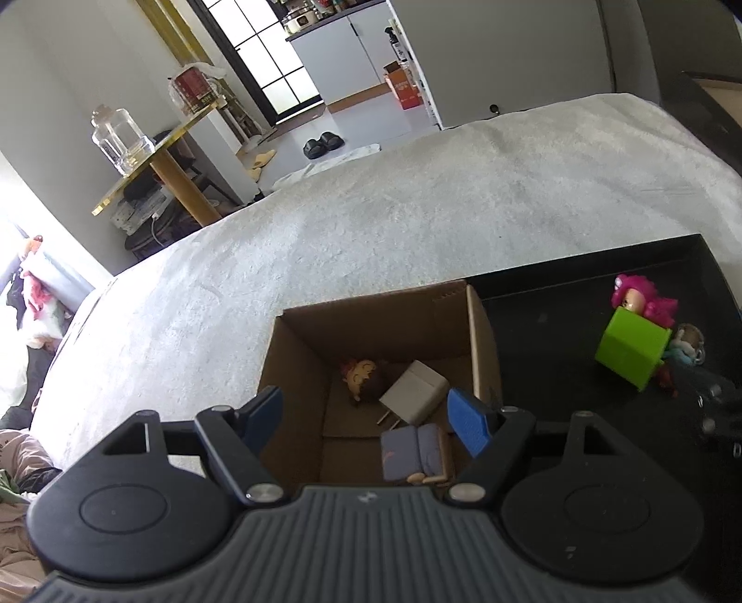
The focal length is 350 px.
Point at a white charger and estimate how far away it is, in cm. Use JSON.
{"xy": [415, 392], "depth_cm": 26.6}
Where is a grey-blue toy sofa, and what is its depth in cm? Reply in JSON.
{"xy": [413, 452], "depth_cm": 22.2}
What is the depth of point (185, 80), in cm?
77.1
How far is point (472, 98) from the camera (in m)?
1.301
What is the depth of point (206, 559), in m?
0.040
